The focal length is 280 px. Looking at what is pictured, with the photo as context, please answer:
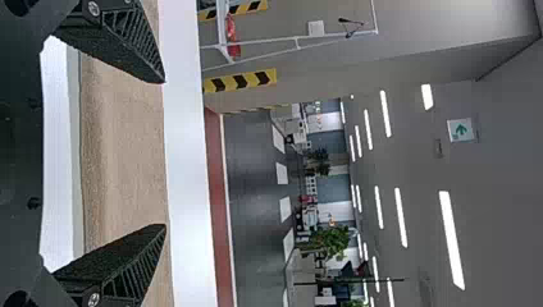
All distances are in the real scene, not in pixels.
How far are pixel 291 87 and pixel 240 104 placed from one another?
60.6 cm

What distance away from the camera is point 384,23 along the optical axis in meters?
2.120

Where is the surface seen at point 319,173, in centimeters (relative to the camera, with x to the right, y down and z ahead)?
(181.7, 87.6, 1157.3)

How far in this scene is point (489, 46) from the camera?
6.668 ft

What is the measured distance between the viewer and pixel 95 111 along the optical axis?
33.2 cm

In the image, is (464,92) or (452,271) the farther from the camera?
(452,271)

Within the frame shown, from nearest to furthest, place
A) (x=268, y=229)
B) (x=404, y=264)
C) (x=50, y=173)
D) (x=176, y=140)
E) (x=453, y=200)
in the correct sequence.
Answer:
(x=50, y=173), (x=176, y=140), (x=453, y=200), (x=268, y=229), (x=404, y=264)

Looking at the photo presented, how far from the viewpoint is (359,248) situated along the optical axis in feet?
37.148

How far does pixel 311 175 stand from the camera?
1159.4 centimetres

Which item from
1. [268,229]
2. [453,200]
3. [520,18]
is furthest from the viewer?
[268,229]

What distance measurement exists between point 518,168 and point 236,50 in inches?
99.24

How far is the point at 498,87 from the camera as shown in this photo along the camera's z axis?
243.2cm

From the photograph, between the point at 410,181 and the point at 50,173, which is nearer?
the point at 50,173

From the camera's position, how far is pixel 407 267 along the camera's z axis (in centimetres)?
603.5

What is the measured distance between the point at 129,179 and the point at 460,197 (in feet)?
12.702

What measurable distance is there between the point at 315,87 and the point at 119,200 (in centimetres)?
235.2

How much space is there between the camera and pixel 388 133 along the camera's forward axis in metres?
6.335

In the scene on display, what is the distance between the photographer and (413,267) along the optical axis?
5.672m

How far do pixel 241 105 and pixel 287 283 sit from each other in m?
4.885

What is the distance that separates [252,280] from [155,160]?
375.5 centimetres

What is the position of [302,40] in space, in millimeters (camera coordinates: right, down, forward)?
(217, -898, 2221)

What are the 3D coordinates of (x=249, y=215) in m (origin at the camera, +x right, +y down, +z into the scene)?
(-0.385, 0.916, 4.020)
